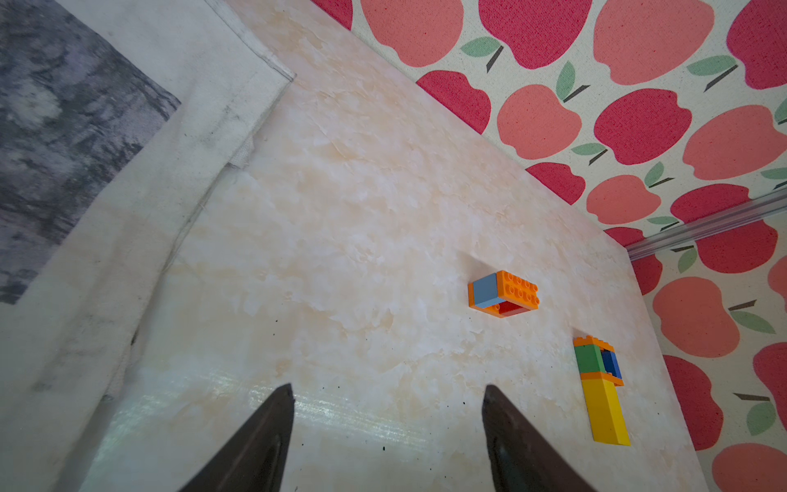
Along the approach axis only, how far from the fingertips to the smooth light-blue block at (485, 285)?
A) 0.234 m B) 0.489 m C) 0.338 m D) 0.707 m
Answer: A)
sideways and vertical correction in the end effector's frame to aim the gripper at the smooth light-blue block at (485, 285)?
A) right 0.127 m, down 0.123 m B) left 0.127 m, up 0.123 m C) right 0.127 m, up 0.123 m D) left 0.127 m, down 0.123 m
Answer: A)
